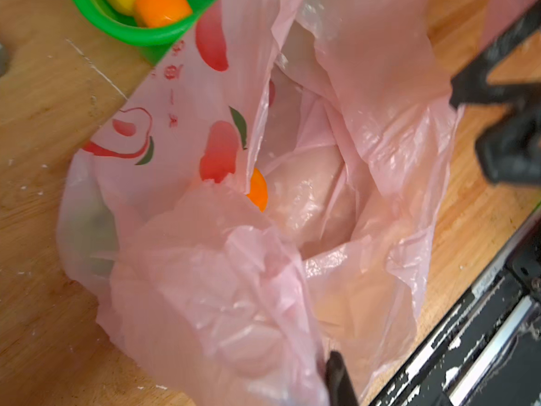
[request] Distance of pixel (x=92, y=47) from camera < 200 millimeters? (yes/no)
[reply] No.
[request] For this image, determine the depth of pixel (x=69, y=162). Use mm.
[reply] Seen from the camera, pixel (x=69, y=162) lies at a depth of 365 millimeters.
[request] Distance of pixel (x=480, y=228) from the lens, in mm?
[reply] The camera is separated from pixel (x=480, y=228) by 343 millimeters.
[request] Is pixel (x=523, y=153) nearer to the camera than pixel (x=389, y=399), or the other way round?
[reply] Between pixel (x=523, y=153) and pixel (x=389, y=399), the nearer to the camera turns out to be pixel (x=523, y=153).
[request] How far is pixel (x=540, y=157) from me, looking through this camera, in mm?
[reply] The range from the camera to pixel (x=540, y=157) is 86 millimeters.
